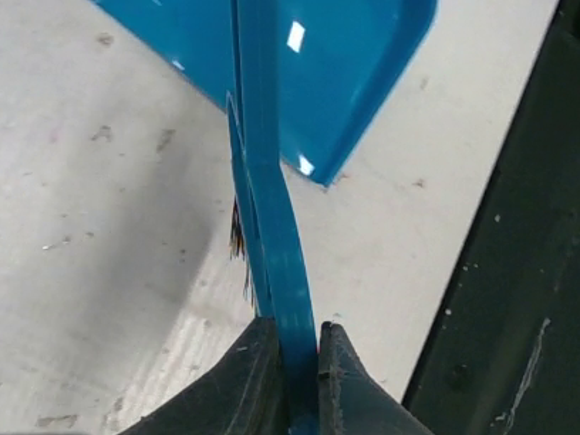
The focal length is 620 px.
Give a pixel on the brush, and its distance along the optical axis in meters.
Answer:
(272,228), 0.129 meters

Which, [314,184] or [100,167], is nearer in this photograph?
[100,167]

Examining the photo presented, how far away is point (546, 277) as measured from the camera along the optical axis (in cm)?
33.4

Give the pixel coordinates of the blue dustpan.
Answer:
(320, 14)

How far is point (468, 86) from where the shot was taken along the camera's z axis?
1.047 ft

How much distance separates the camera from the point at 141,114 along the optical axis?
0.848ft

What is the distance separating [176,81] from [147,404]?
135 mm

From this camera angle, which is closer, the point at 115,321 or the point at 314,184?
the point at 115,321

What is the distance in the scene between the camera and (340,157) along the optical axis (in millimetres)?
281

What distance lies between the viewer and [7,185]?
0.786ft

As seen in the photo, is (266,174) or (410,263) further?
(410,263)

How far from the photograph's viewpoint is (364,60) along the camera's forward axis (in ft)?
0.966

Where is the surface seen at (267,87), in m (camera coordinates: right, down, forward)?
(-0.004, -0.026, 0.128)

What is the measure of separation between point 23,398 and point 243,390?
0.581ft

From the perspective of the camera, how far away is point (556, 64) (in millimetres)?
340

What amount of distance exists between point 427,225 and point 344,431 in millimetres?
239

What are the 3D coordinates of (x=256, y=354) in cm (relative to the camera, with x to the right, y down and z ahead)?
(-0.6, 2.6, 11.4)

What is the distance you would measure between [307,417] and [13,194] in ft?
0.553

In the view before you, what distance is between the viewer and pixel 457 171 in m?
0.316
